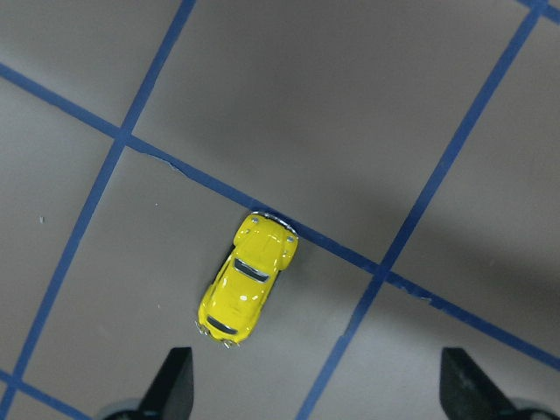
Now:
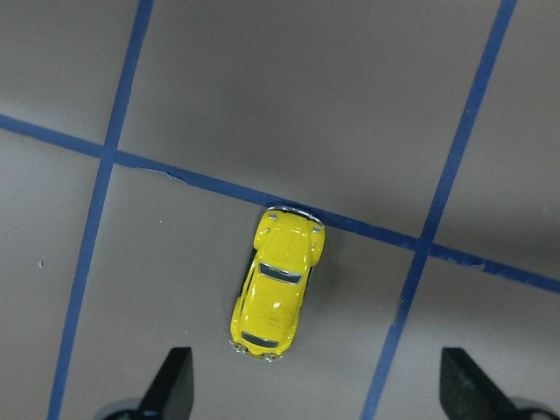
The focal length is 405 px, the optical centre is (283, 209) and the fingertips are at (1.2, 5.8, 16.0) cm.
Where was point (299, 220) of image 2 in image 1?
[277, 227]
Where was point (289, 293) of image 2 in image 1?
[256, 290]
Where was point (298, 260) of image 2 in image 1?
[269, 262]
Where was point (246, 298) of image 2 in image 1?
[217, 287]
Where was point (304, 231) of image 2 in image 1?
[280, 238]
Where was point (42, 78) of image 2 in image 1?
[79, 59]
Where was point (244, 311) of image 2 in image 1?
[213, 297]
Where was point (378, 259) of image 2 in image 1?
[340, 275]
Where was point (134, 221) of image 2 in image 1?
[132, 199]
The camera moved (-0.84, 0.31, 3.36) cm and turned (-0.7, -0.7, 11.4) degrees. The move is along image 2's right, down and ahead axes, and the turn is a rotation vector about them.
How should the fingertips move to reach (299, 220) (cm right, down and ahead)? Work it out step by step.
In image 1: (277, 227)
Lens distortion: small
Without the rotation = (277, 227) rotated by (0.7, 0.7, -11.4) degrees = (285, 222)
Disparity in x = 285 − 299 = -14 px
Pixels from centre = 285 − 283 = 2 px
Depth = (focal length × move right − pixels from centre × move ahead) / disparity = (405 × (-0.84) − 2 × 3.36) / (-14) = (-340.2 − 6.72) / (-14) = -346.92 / (-14) = 24.8 cm
Right of the camera = (x − centre x) × depth / focal length = (299 − 283) × 24.8 / 405 = 1.0 cm
Down from the camera = (y − centre y) × depth / focal length = (220 − 209) × 24.8 / 405 = 0.7 cm
From the fingertips = (right, down, depth) − fingertips = (1.0, 0.7, 24.8) − (1.2, 5.8, 16.0) = (-0.2, -5.1, 8.8) cm
Would the fingertips close on that exact spot? no
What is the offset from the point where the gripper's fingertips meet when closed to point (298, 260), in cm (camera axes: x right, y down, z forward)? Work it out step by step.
In image 1: (269, 262)
Lens distortion: small
Without the rotation = (269, 262) rotated by (0.7, 0.7, -11.4) degrees = (284, 258)
Disparity in x = 284 − 298 = -14 px
Pixels from centre = 284 − 283 = 1 px
Depth = (focal length × move right − pixels from centre × move ahead) / disparity = (405 × (-0.84) − 1 × 3.36) / (-14) = (-340.2 − 3.36) / (-14) = -343.56 / (-14) = 24.5 cm
Right of the camera = (x − centre x) × depth / focal length = (298 − 283) × 24.5 / 405 = 0.9 cm
Down from the camera = (y − centre y) × depth / focal length = (260 − 209) × 24.5 / 405 = 3.1 cm
From the fingertips = (right, down, depth) − fingertips = (0.9, 3.1, 24.5) − (1.2, 5.8, 16.0) = (-0.3, -2.7, 8.5) cm
Would the fingertips close on that exact spot? no
